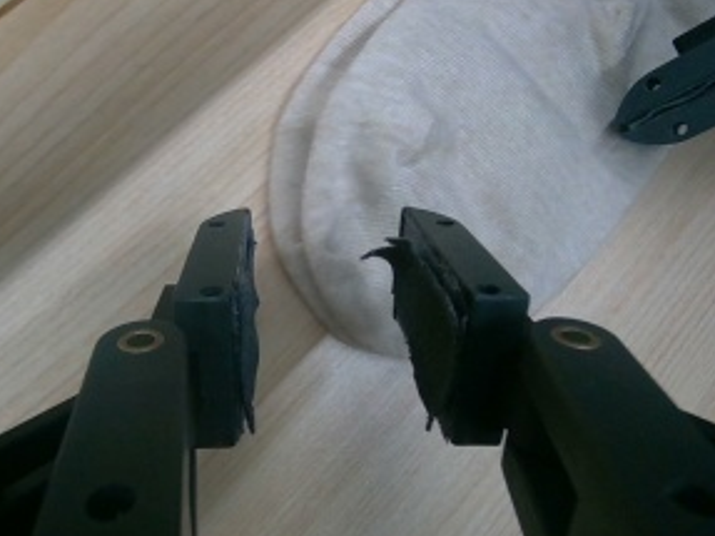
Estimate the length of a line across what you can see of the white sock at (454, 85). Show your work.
Real span ≈ 9.1 cm
Edge pixels: (356, 18), (630, 205)
Apparent span = √((630 - 356)² + (205 - 18)²) = 332 px
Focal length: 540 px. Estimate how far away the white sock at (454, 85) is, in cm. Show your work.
Distance from the camera = focal length × real span / apparent span = 540 × 9.1 / 332 = 14.8 cm
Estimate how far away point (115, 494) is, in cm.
5.1
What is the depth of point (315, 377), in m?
0.126
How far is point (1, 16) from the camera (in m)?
0.117
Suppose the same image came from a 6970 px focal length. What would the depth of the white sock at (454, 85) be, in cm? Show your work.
Distance from the camera = focal length × real span / apparent span = 6970 × 9.1 / 332 = 191.0 cm
